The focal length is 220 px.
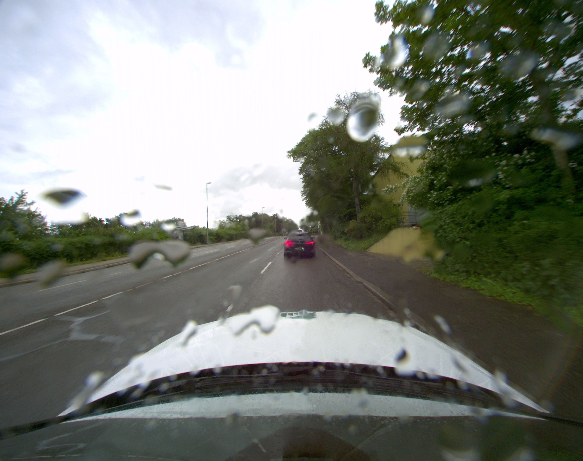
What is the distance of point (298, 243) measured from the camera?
39.3 feet

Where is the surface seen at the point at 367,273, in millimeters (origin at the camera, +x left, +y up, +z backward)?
(-2395, -1456, -7230)

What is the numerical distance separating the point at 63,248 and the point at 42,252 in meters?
1.20

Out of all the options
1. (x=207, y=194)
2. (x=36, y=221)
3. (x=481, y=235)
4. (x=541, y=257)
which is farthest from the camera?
(x=207, y=194)

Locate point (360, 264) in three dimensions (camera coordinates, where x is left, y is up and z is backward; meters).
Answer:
(-2.71, -1.45, -9.05)

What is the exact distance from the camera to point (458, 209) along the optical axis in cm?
577

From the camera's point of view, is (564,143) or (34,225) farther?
(34,225)

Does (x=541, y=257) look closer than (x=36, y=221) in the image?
Yes

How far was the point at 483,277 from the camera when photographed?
189 inches

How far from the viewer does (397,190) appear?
318 inches

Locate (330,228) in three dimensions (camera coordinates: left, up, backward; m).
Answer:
(-4.31, 0.14, -26.92)

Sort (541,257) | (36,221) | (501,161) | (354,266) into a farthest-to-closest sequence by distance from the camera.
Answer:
(36,221), (354,266), (501,161), (541,257)

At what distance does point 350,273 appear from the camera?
300 inches

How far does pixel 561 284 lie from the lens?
3433 millimetres

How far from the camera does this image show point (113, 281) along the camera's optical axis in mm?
7673

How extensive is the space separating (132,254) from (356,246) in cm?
1948

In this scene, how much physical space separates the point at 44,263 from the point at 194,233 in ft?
75.9

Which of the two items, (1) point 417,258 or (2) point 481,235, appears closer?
(2) point 481,235

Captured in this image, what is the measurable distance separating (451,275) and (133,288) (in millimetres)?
8690

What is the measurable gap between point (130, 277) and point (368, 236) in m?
13.8

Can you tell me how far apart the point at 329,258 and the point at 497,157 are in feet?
25.9

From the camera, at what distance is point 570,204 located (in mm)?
4157

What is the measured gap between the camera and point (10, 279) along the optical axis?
9.26 meters
